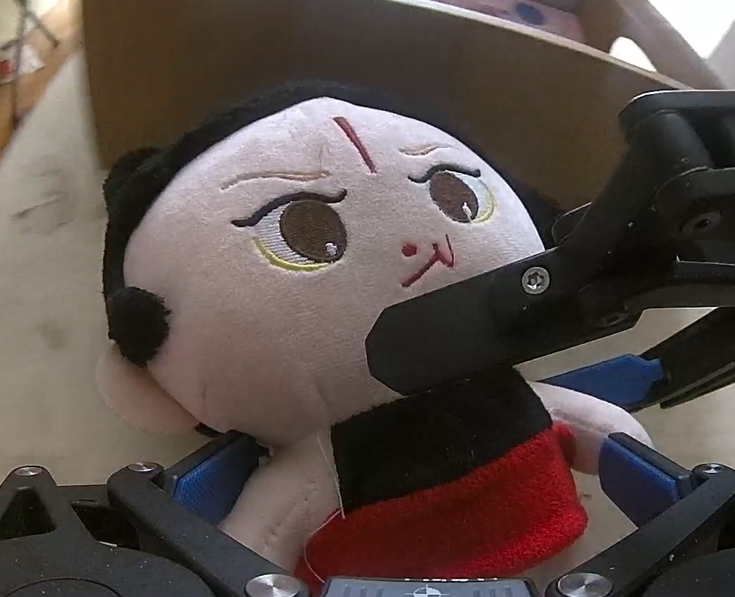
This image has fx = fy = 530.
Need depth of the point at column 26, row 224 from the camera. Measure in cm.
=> 23.6 cm
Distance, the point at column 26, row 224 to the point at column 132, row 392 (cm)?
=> 16.2 cm
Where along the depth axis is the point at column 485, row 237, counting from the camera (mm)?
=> 132 mm
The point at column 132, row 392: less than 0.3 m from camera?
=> Yes
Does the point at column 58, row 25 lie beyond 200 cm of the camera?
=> No
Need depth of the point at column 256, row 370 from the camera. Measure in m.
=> 0.125 m
